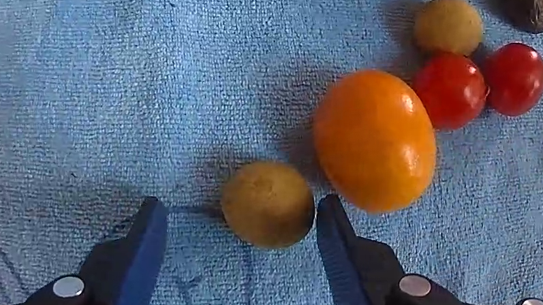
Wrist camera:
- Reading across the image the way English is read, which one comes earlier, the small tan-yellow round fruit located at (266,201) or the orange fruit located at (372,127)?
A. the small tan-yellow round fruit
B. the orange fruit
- A
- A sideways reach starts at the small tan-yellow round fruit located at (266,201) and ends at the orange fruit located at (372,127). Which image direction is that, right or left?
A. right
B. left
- A
